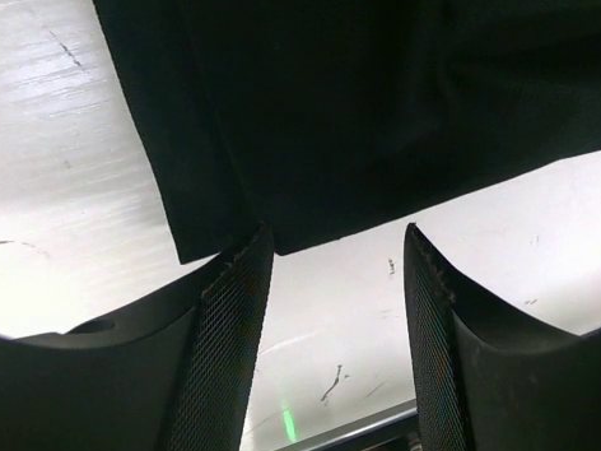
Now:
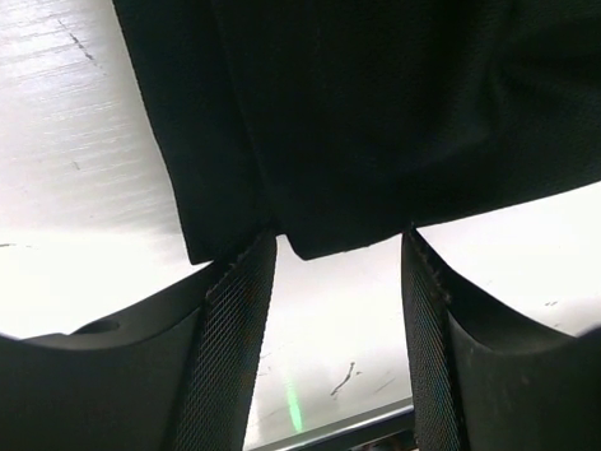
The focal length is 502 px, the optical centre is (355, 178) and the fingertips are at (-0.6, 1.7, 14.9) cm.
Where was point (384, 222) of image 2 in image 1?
[355, 215]
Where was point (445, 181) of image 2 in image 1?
[408, 173]
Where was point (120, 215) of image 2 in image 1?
[108, 212]
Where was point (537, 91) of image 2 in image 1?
[480, 85]
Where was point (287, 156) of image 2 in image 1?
[259, 151]
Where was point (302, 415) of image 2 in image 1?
[295, 423]
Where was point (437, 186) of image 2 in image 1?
[401, 178]
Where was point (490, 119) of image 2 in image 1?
[440, 112]
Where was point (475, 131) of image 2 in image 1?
[428, 122]
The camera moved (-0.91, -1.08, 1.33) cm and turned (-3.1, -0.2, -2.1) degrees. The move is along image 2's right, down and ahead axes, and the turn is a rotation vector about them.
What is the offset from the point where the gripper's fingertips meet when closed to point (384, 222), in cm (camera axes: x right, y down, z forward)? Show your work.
Match in image 1: (355, 215)
Lens distortion: small
Corrected for the turn = (355, 215) rotated by (3.1, 0.2, 2.1) degrees = (356, 188)
Shift in y = 188 - 222 = -34 px
Pixels from centre = 188 - 178 = 10 px
Depth = (focal length * move down - pixels from centre * move ahead) / shift = (502 * (-1.08) - 10 * 1.33) / (-34) = (-542.16 - 13.3) / (-34) = -555.46 / (-34) = 16.3 cm
Right of the camera = (x - centre x) * depth / focal length = (384 - 355) * 16.3 / 502 = 0.9 cm
Down from the camera = (y - centre y) * depth / focal length = (222 - 178) * 16.3 / 502 = 1.4 cm
From the fingertips = (right, down, depth) - fingertips = (0.9, 1.4, 16.3) - (-0.6, 1.7, 14.9) = (1.5, -0.3, 1.4) cm
If I closed now, would that point be between the fingertips? maybe
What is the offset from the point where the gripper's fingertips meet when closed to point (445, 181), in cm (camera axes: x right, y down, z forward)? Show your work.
Match in image 1: (408, 173)
Lens distortion: small
Corrected for the turn = (408, 173) rotated by (3.1, 0.2, 2.1) degrees = (411, 148)
Shift in x = 411 - 445 = -34 px
Pixels from centre = 411 - 355 = 56 px
Depth = (focal length * move right - pixels from centre * move ahead) / shift = (502 * (-0.91) - 56 * 1.33) / (-34) = (-456.82 - 74.48) / (-34) = -531.3 / (-34) = 15.6 cm
Right of the camera = (x - centre x) * depth / focal length = (445 - 355) * 15.6 / 502 = 2.8 cm
Down from the camera = (y - centre y) * depth / focal length = (181 - 178) * 15.6 / 502 = 0.1 cm
From the fingertips = (right, down, depth) - fingertips = (2.8, 0.1, 15.6) - (-0.6, 1.7, 14.9) = (3.4, -1.6, 0.7) cm
If I closed now, would that point be between the fingertips? no
